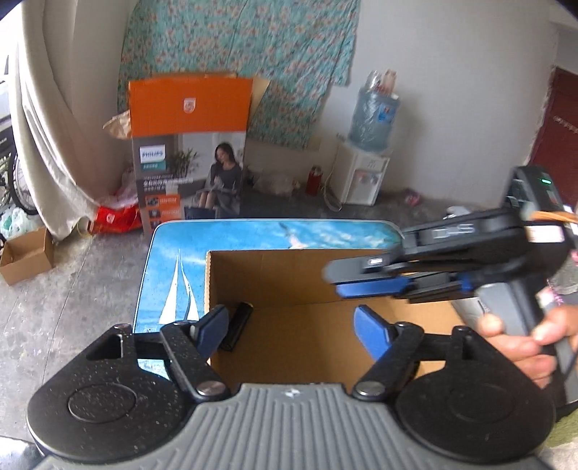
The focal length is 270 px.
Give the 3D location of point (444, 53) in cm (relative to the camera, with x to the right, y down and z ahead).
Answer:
(109.3, -138.0, 130.8)

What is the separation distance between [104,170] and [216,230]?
1066mm

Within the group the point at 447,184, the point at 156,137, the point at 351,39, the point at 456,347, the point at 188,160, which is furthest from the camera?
the point at 447,184

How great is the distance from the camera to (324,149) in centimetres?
171.3

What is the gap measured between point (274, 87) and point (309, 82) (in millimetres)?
211

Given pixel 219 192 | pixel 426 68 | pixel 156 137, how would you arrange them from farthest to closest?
pixel 426 68, pixel 219 192, pixel 156 137

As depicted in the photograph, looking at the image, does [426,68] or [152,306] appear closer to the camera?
[152,306]

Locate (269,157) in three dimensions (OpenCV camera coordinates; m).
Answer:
(-0.137, -0.586, 1.681)

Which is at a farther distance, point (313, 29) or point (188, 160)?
point (313, 29)

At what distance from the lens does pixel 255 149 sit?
163.3 cm

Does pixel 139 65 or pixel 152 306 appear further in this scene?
pixel 139 65

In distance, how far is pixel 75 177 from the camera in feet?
2.900

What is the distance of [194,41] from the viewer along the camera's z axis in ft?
3.678

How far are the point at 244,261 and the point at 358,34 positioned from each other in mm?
1652

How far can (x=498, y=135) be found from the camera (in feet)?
5.803

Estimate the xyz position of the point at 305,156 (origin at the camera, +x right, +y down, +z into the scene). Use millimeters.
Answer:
(94, -604, 1718)

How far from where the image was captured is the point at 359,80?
143.5cm

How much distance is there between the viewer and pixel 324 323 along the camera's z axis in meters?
0.408

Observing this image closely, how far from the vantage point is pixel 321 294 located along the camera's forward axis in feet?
1.403

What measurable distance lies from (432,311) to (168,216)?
1053mm

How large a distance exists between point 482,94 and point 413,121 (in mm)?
777

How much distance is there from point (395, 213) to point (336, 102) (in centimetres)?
84.5

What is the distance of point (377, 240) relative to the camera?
615 mm
